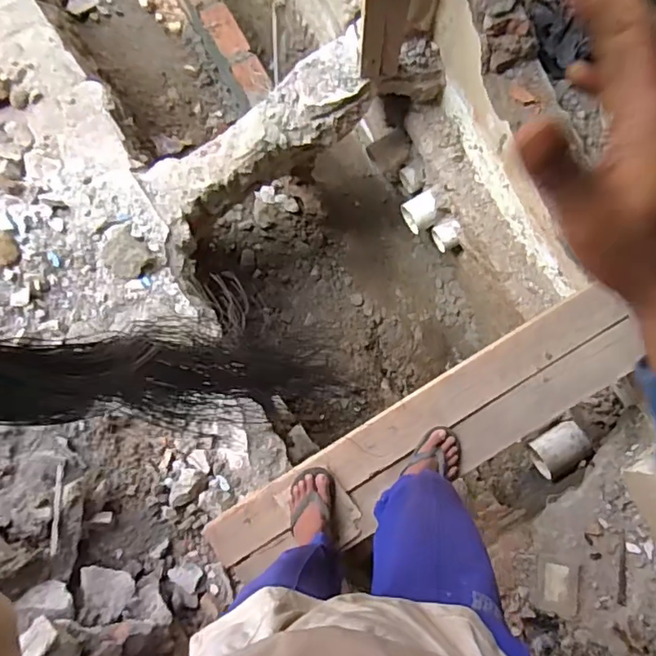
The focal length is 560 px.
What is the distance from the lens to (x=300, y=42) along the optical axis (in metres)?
2.23

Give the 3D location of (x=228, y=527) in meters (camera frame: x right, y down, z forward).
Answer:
(-0.230, 0.477, 1.339)

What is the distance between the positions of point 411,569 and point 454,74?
4.424 ft

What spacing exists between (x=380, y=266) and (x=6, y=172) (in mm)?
1218

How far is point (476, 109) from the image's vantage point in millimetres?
1500

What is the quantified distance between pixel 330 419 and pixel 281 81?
3.505 feet

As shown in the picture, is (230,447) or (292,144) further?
(292,144)

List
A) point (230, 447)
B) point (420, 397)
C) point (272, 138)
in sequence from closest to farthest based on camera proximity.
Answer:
point (420, 397) < point (230, 447) < point (272, 138)

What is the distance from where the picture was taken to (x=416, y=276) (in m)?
2.14

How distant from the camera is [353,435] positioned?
1336mm

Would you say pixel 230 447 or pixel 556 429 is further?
pixel 556 429

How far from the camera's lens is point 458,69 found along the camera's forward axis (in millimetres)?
1518

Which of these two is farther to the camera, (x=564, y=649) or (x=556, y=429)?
(x=556, y=429)

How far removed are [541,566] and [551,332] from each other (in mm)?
698

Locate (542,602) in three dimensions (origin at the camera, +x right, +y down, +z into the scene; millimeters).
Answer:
(607, 775, 1474)

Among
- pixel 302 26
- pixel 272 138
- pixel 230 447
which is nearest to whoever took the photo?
pixel 230 447

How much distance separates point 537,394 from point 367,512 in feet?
1.67

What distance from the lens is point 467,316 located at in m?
2.11

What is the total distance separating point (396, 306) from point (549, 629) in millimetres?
1199

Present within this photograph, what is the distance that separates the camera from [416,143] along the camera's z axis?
183.9 centimetres

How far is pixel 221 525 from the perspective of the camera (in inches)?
52.81

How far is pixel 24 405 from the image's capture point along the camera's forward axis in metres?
0.30

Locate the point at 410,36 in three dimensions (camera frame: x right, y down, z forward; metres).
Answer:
(0.237, -0.807, 1.559)
